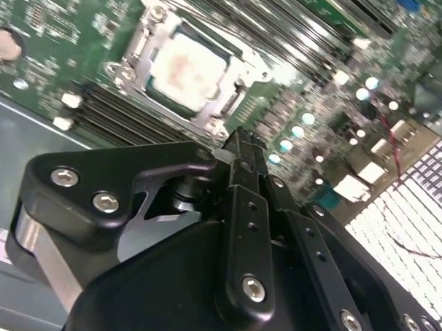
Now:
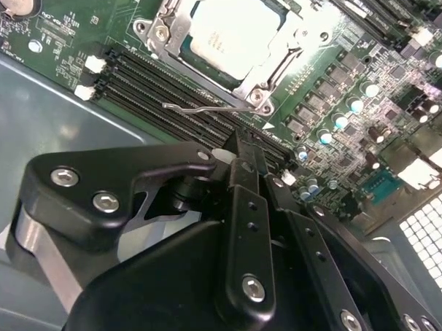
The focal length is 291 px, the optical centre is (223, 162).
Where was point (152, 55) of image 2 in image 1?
[122, 91]
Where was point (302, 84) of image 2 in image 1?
[250, 113]
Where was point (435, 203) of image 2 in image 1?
[365, 213]
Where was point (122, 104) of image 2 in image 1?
[97, 132]
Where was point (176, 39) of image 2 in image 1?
[141, 79]
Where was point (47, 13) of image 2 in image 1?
[31, 57]
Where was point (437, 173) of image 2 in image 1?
[367, 188]
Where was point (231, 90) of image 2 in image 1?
[189, 120]
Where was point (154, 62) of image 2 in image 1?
[123, 97]
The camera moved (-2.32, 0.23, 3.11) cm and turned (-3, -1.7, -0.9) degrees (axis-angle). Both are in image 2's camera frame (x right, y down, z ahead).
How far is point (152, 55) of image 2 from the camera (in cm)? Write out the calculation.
In image 1: (122, 91)
Lens distortion: small
Corrected for the turn = (122, 91) rotated by (3, 1.7, 0.9) degrees = (131, 74)
Parallax in x = 131 - 152 = -21 px
Pixels from centre = 131 - 223 = -92 px
Depth = (focal length × move right - pixels from centre × move ahead) / parallax = (291 × (-2.32) - (-92) × 3.11) / (-21) = (-675.12 - (-286.12)) / (-21) = -389 / (-21) = 18.5 cm
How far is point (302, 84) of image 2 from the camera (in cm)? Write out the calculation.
In image 1: (250, 113)
Lens distortion: small
Corrected for the turn = (250, 113) rotated by (3, 1.7, 0.9) degrees = (260, 97)
Parallax in x = 260 - 302 = -42 px
Pixels from centre = 260 - 223 = 37 px
Depth = (focal length × move right - pixels from centre × move ahead) / parallax = (291 × (-2.32) - 37 × 3.11) / (-42) = (-675.12 - 115.07) / (-42) = -790.19 / (-42) = 18.8 cm
